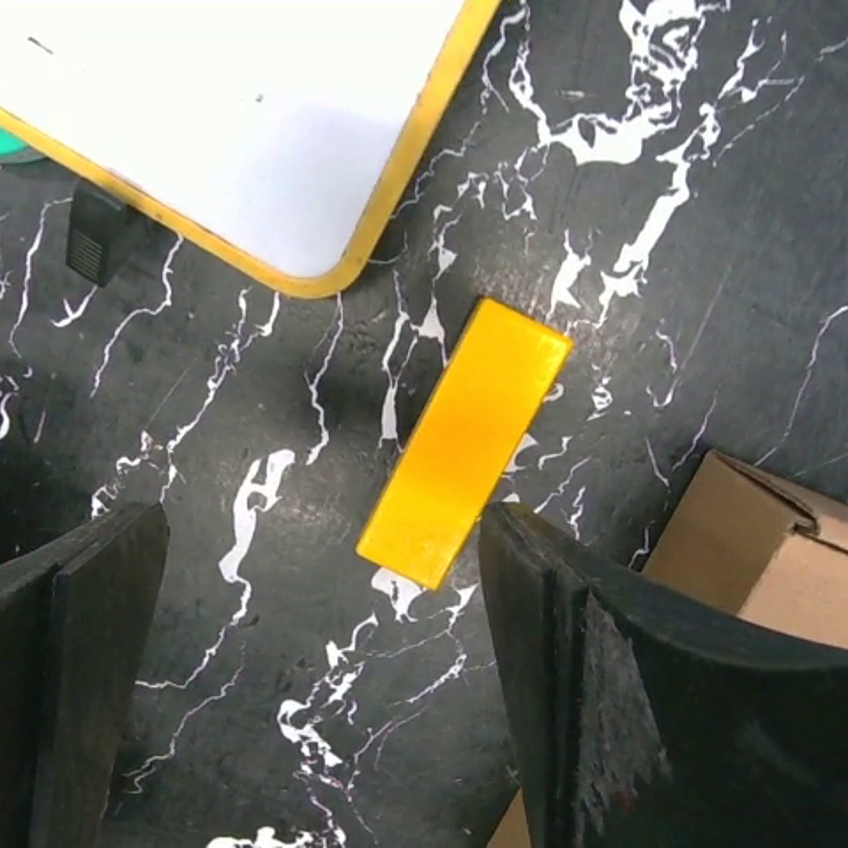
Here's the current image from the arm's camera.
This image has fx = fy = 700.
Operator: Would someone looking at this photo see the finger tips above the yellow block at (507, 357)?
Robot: no
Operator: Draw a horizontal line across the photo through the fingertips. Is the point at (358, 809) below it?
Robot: yes
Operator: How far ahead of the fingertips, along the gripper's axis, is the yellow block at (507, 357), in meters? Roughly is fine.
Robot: approx. 0.06 m
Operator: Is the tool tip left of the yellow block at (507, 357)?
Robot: yes
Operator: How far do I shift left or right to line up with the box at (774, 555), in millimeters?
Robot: 104 mm right
